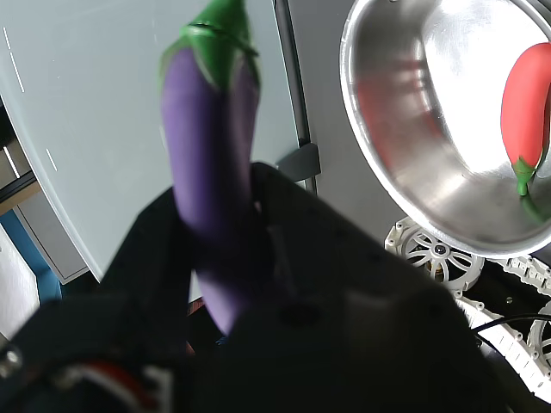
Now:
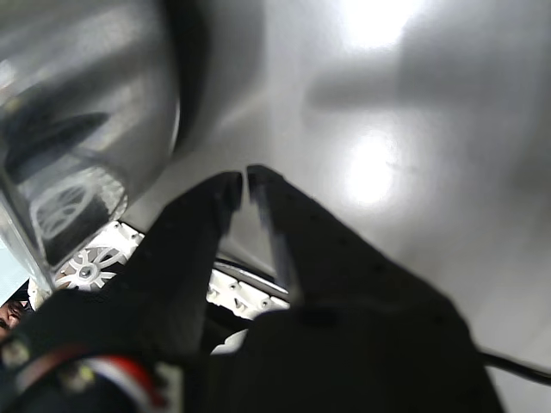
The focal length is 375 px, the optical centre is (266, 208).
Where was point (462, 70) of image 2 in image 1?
out of view
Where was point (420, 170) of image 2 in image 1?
out of view
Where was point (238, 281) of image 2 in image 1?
[550, 268]
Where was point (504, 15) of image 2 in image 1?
out of view
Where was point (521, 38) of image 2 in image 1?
out of view
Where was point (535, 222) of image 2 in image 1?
out of view
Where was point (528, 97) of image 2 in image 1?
out of view
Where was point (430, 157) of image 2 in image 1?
out of view
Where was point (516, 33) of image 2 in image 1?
out of view
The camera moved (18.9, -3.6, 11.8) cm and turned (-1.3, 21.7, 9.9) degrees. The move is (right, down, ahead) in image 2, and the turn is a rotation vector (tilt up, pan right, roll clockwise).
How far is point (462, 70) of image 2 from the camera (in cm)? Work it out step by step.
Match in image 1: out of view, so can't triangulate
Depth: about 9.5 cm
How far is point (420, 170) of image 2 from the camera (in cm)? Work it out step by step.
Match in image 1: out of view, so can't triangulate
Depth: about 12.7 cm
